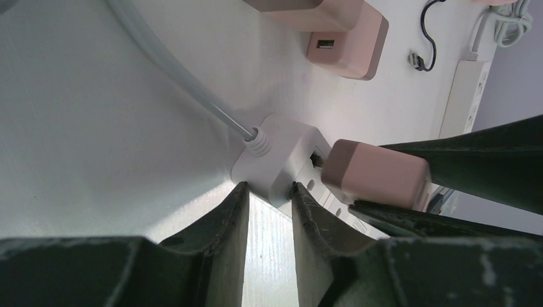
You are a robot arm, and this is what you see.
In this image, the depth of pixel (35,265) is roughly 3.2 cm.
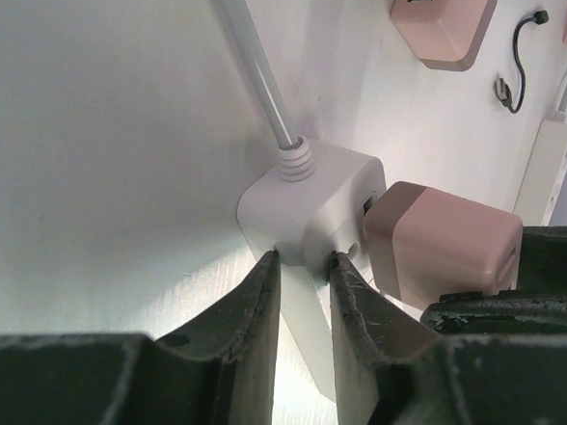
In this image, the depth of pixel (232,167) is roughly 14.1 cm.
